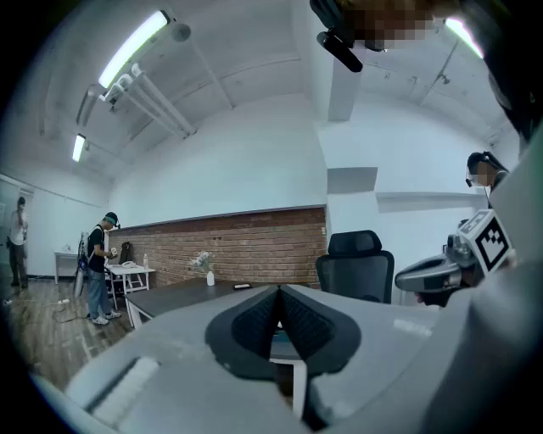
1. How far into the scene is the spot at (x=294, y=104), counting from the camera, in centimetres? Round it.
131
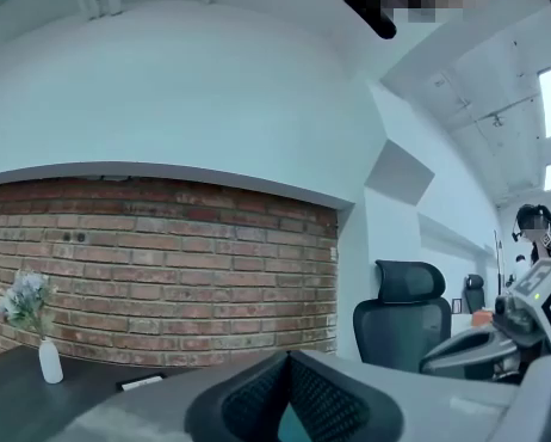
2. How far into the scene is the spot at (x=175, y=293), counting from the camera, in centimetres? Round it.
54
